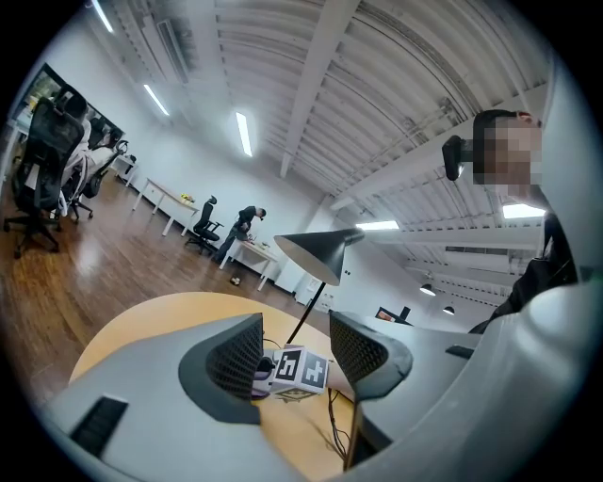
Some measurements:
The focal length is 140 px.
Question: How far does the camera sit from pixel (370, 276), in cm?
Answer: 429.0 cm

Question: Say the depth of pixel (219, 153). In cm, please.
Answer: 322.2 cm

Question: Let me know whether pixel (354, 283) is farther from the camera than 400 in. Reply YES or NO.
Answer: NO

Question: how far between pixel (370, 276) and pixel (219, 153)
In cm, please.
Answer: 584.2 cm

